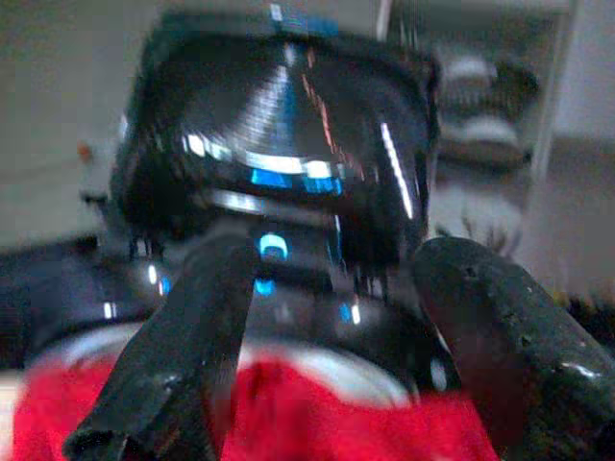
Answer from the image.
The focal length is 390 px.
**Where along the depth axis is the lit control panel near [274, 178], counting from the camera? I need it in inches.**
21.9 in

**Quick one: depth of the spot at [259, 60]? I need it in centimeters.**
60.3 cm

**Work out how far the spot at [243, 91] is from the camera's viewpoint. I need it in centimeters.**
58.2 cm

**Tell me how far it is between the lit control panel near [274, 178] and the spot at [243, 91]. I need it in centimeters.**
14.4 cm

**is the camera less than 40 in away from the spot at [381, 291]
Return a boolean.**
true

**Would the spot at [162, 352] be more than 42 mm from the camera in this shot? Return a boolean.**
true

